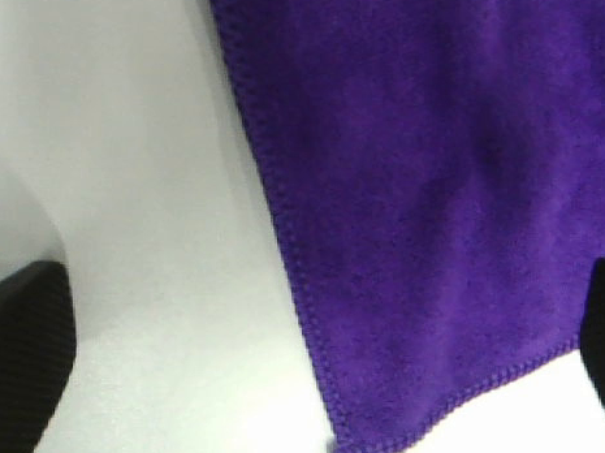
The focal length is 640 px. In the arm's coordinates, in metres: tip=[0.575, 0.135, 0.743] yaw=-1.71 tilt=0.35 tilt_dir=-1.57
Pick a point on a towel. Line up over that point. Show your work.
Towel: pixel (484, 51)
Going straight down, the gripper lands at: (302, 270)
Gap right in the image ≈ 0.039 m
Gap up in the image ≈ 0.044 m
Image right, in the arm's axes = (cos(yaw), sin(yaw)) = (cos(-1.71), sin(-1.71)) = (-0.139, -0.990)
Image up, in the arm's axes = (-sin(yaw), cos(yaw)) = (0.990, -0.139)
Move = gap right · image right + gap up · image up = 0.039 · (-0.139, -0.990) + 0.044 · (0.990, -0.139) = (0.038, -0.045) m
Goal = tip + move = (0.575, 0.135) + (0.038, -0.045) = (0.613, 0.090) m
Length of the move = √(0.038² + (-0.045)²) = 0.059 m
Already lined up (within 0.02 m)? 0.059 ≥ 0.02, so no
